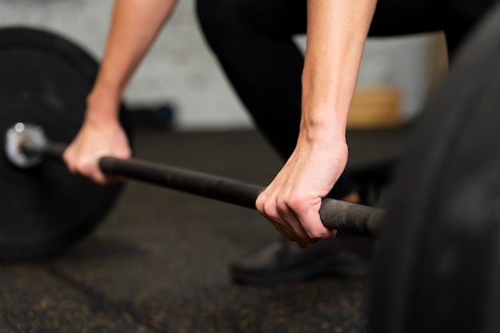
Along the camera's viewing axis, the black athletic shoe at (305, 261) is 184 cm out.
